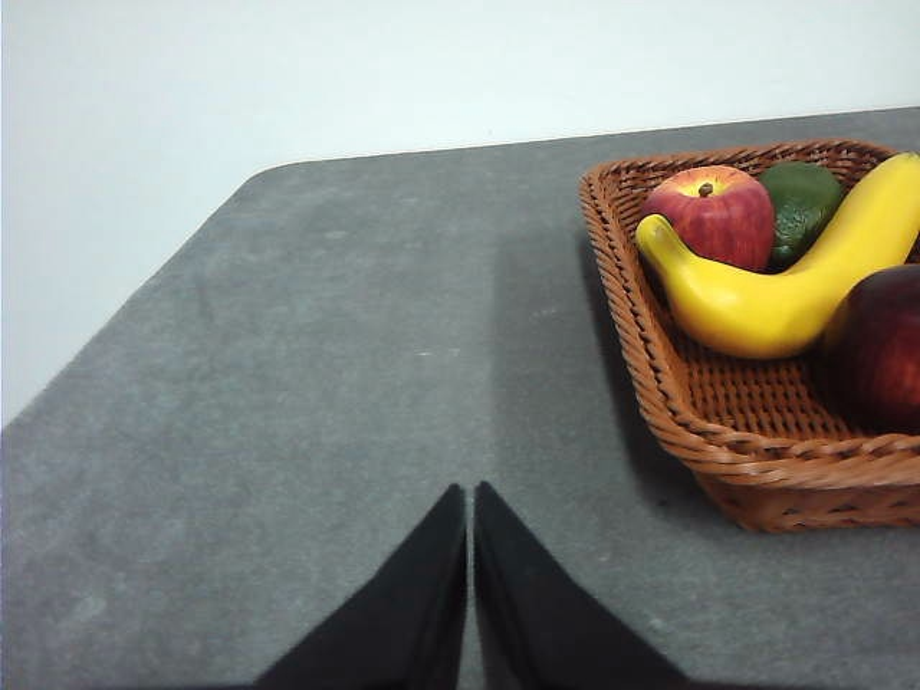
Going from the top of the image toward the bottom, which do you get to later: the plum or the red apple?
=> the plum
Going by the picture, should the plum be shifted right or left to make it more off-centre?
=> right
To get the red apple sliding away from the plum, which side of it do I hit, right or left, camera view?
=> right
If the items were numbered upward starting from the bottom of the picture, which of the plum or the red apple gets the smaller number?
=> the plum
